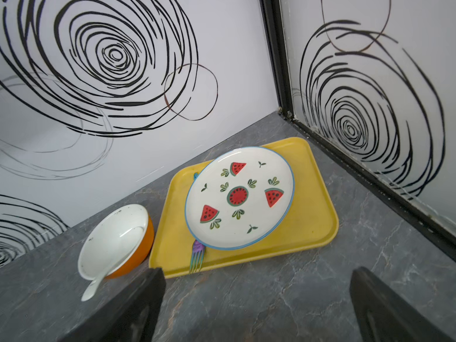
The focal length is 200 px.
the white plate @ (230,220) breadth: 20.0cm.
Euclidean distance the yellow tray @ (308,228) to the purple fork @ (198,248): 17.8cm.
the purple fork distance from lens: 32.2cm.
